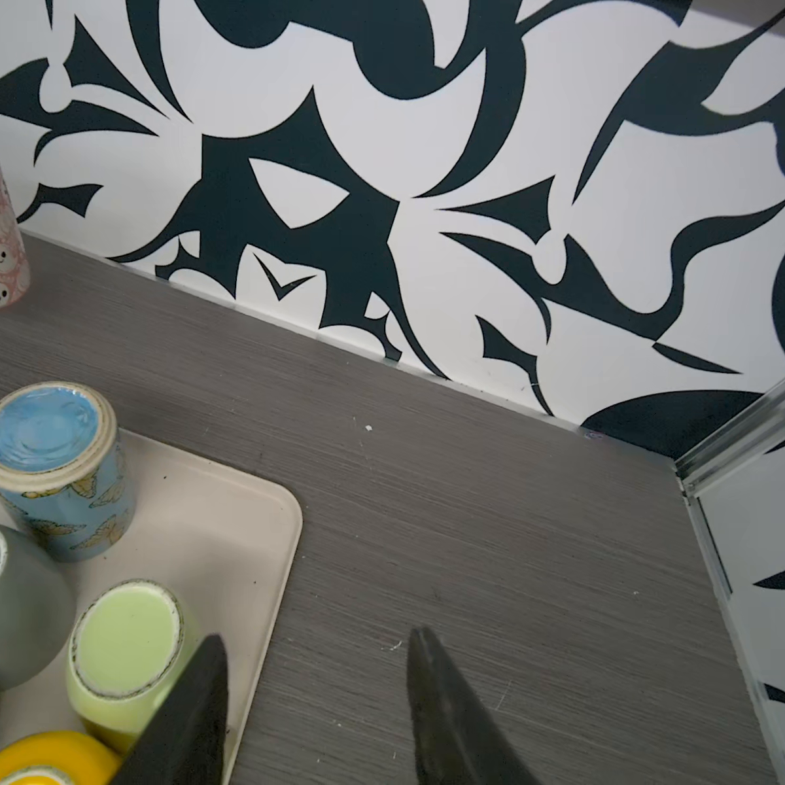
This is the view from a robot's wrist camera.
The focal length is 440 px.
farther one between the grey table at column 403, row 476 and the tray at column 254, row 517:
the grey table
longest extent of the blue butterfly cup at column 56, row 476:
5.2 inches
